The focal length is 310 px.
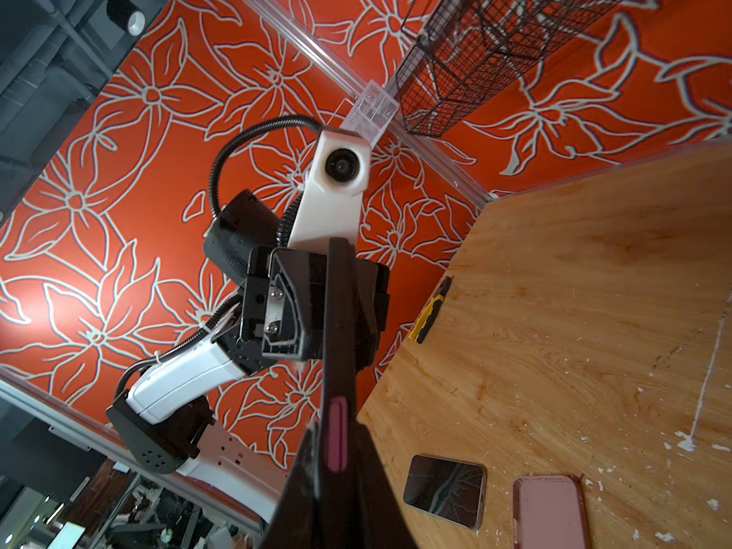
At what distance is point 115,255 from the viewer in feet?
2.211

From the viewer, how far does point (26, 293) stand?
24.64 inches

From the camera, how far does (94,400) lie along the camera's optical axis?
0.675 m

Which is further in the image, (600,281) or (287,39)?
(287,39)

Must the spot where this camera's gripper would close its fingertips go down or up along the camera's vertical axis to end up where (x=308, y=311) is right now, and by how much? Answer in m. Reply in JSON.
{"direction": "up", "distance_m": 0.031}

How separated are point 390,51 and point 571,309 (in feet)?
1.909

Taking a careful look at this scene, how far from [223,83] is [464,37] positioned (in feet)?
1.842

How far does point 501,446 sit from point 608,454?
0.420 feet

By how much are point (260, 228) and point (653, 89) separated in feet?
1.897

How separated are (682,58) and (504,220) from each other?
1.225ft

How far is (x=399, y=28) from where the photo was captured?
59.8cm

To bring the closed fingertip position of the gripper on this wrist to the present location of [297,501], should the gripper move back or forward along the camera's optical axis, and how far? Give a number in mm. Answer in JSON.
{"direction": "back", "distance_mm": 30}

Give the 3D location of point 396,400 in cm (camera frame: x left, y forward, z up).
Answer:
(-6.3, 70.9, -26.5)

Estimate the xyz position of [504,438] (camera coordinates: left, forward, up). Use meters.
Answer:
(-0.188, 0.454, -0.212)

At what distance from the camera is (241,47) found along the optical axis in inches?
28.90

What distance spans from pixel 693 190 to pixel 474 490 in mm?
468

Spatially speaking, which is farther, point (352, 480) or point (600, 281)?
point (600, 281)

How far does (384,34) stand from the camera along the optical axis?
0.628 m

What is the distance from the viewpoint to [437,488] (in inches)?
19.12

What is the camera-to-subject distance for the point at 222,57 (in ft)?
2.367

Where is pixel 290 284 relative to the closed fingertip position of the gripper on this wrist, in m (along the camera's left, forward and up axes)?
(0.032, 0.070, 0.043)

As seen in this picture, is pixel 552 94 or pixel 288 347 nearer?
pixel 288 347

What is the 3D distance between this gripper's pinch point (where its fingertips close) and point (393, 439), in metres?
0.613

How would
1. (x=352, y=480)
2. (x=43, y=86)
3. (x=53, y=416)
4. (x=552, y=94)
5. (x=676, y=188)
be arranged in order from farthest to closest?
(x=43, y=86), (x=53, y=416), (x=552, y=94), (x=676, y=188), (x=352, y=480)

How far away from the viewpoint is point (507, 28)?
49.5 centimetres

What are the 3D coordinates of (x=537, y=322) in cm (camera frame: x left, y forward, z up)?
(-26.8, 52.0, -7.1)

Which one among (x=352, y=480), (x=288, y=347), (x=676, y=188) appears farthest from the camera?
(x=676, y=188)
